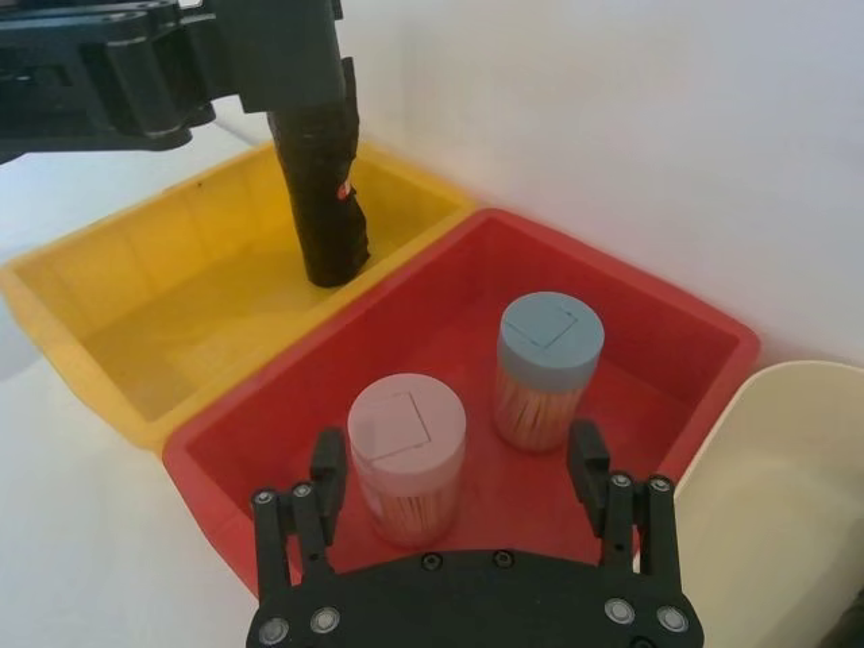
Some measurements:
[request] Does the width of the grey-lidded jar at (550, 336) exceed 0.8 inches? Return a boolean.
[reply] true
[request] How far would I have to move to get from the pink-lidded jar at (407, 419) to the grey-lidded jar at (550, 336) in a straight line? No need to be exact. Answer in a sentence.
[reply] Going straight from the pink-lidded jar at (407, 419) to the grey-lidded jar at (550, 336) covers 3 inches.
